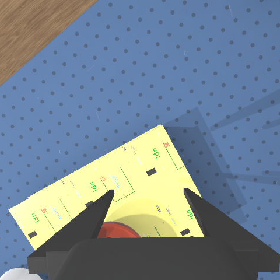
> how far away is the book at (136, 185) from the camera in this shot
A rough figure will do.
Approximately 21 cm
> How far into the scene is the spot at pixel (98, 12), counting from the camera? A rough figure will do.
Approximately 22 cm
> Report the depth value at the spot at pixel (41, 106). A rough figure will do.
Approximately 24 cm
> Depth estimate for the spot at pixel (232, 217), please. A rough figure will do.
Approximately 24 cm
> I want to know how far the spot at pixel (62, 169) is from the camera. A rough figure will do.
Approximately 25 cm
